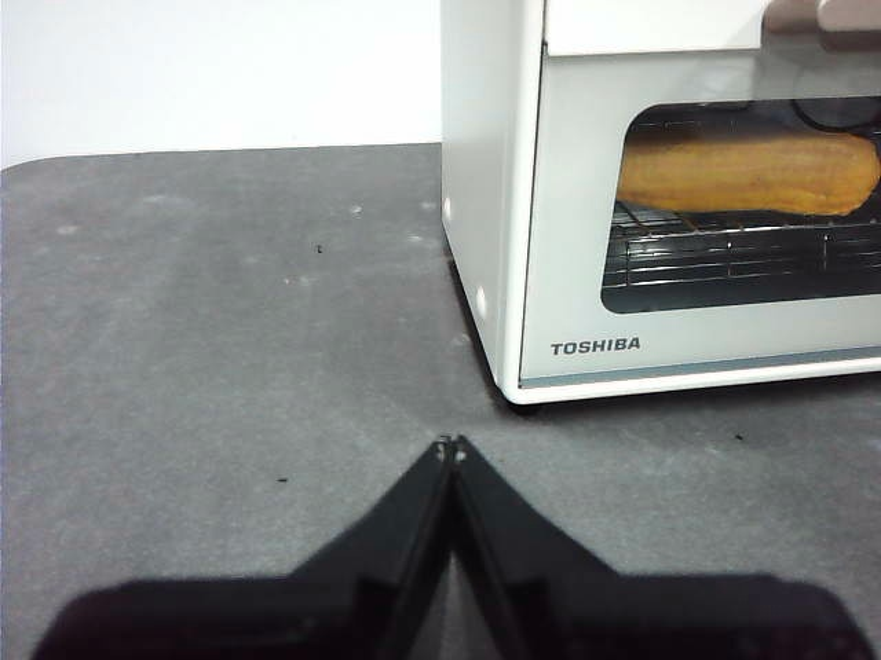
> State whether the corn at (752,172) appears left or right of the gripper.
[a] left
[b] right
b
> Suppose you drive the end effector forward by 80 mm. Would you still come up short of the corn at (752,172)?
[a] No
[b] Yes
b
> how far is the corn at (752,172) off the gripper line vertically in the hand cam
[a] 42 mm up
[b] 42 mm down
a
